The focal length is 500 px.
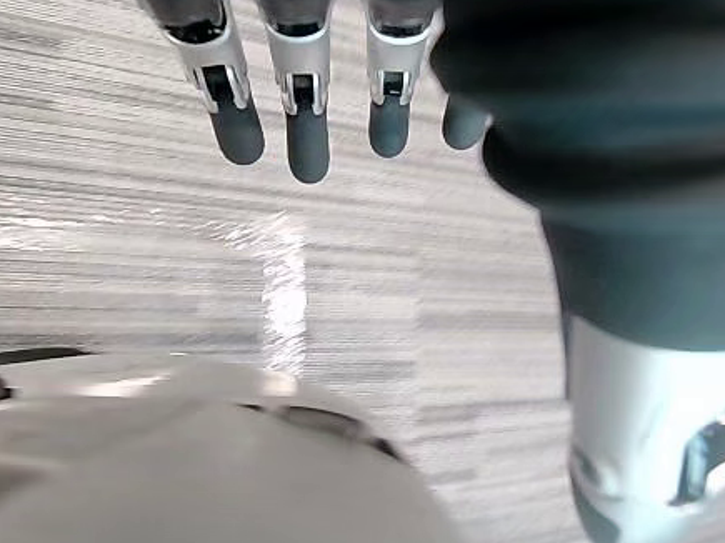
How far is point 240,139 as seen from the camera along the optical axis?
0.519 feet

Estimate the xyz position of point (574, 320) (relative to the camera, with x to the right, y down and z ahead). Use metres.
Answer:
(0.032, 0.007, 0.078)

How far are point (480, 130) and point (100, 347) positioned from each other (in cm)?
46.5

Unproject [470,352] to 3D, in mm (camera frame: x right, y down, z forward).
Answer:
(146, 108, 693)

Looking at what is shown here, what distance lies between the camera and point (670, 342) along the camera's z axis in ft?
0.232

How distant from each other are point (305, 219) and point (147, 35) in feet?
0.847

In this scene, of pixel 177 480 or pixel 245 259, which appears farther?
pixel 245 259

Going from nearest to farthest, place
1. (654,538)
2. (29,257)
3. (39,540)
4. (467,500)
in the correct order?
(654,538) < (39,540) < (29,257) < (467,500)

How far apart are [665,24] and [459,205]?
65.5 cm

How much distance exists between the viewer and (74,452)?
0.180 m

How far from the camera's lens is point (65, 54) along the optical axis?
1.546 ft

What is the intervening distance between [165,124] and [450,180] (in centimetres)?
37.5

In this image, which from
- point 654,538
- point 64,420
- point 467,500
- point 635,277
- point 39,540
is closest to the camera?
point 635,277

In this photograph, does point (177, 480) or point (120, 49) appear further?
point (120, 49)

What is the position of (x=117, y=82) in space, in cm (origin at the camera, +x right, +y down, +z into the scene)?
(-25.2, -19.5, 49.2)

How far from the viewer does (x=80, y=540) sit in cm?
13.9

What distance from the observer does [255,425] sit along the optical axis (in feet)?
0.743

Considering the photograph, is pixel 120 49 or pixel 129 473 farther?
pixel 120 49

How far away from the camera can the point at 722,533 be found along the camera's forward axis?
0.948 m

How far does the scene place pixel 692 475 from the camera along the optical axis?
0.082m

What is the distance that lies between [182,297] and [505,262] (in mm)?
450

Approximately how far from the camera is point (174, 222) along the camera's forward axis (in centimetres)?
51.4
